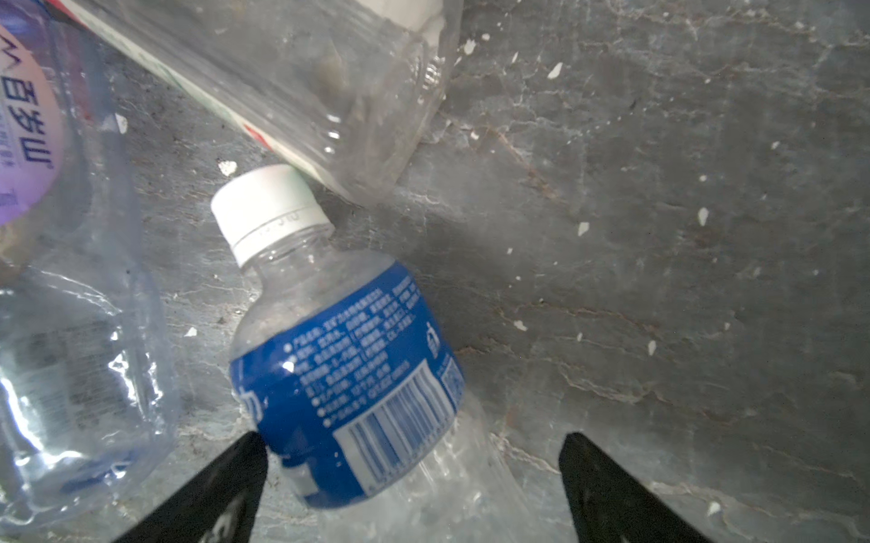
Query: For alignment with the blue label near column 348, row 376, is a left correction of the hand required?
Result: Yes.
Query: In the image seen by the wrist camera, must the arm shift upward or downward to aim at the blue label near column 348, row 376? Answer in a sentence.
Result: In this camera frame, the fingers aim at the blue label near column 348, row 376 once they move up.
